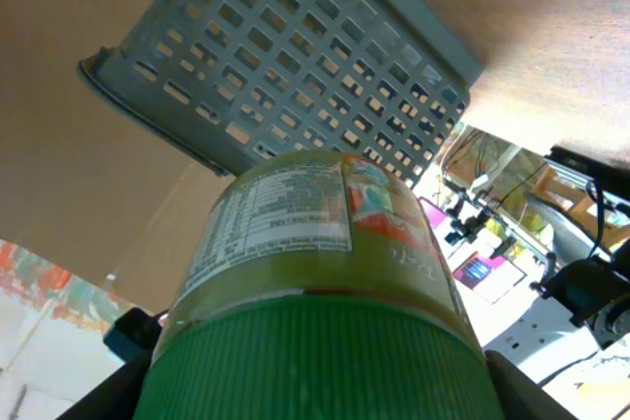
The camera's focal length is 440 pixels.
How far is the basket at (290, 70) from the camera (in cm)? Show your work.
Actual size ~ 44.0 cm
Edges: (79, 65), (469, 84)
Apparent size = sqrt((469 - 79)**2 + (84 - 65)**2) = 390 px
Depth = focal length * actual size / apparent size = 440 * 44.0 / 390 = 49.6 cm
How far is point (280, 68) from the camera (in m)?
0.46
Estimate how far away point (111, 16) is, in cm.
70.8
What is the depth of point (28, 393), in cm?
313.9
